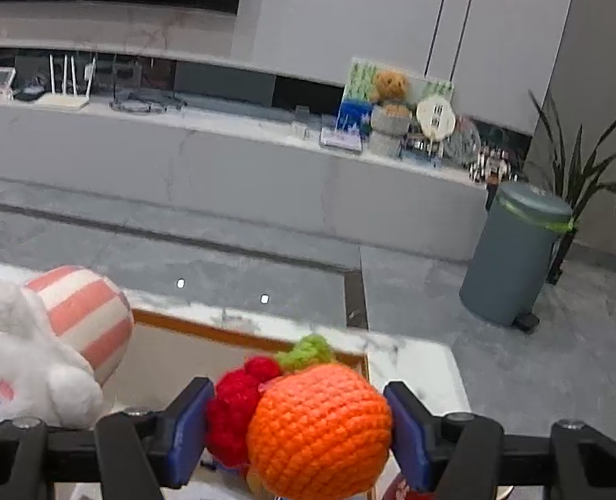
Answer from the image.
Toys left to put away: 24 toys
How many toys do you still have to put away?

I still have 24 toys to put away.

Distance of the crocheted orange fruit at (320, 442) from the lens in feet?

0.3 feet

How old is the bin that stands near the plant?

I can't tell the bin's age from a photo.

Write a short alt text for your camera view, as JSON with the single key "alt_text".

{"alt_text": "A robot's view of a living room with a grey floor, a long white ledge with a router and ornaments, and a bin beside a potted plant."}

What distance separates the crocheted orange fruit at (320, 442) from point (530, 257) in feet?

4.6 feet

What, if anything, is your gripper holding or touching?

The gripper is holding a crocheted toy with an orange ball-shaped part, a red part and a bit of green.

